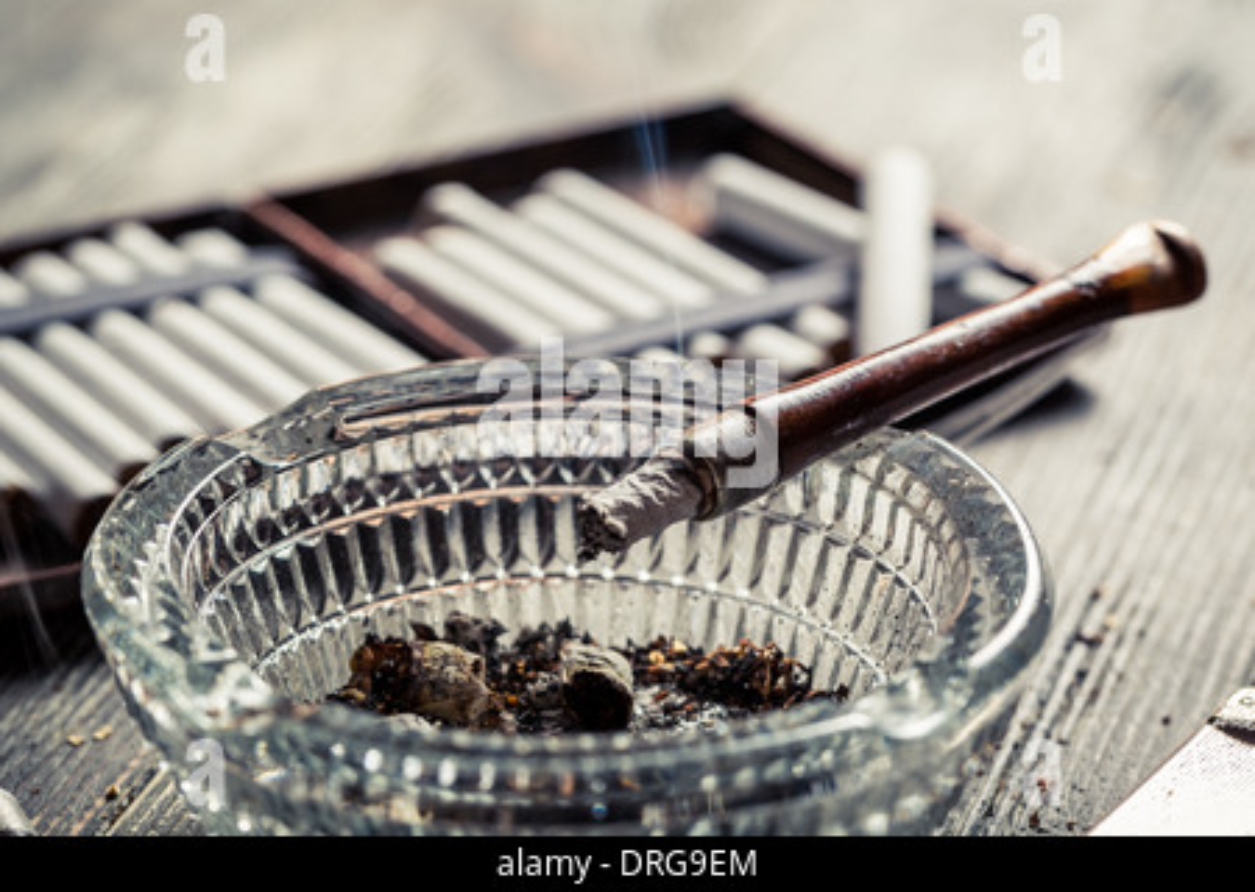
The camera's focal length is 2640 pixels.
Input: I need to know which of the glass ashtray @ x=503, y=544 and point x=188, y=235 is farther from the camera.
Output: point x=188, y=235
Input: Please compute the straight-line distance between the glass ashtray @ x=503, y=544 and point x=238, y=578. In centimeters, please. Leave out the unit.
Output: 3.6
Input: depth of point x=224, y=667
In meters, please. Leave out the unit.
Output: 0.258
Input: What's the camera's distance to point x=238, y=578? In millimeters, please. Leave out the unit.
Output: 291
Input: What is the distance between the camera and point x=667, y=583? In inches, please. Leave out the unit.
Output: 12.3
